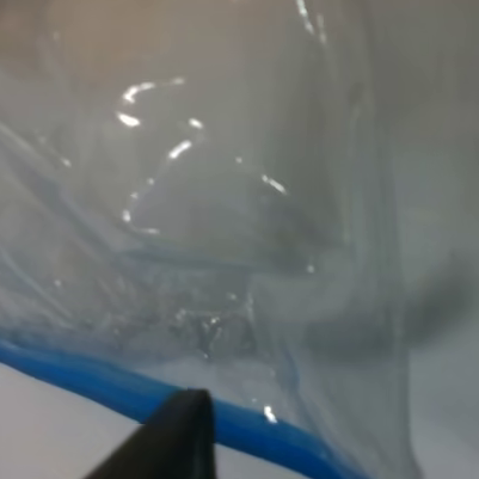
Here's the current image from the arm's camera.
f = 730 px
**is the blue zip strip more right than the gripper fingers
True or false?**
false

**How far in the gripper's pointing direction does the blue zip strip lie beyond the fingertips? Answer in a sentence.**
The axial distance from the jaws to the blue zip strip is 2.8 centimeters.

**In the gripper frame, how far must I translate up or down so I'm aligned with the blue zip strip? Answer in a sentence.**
To line the gripper up with the blue zip strip in its own frame, it must move 2.1 centimeters down.

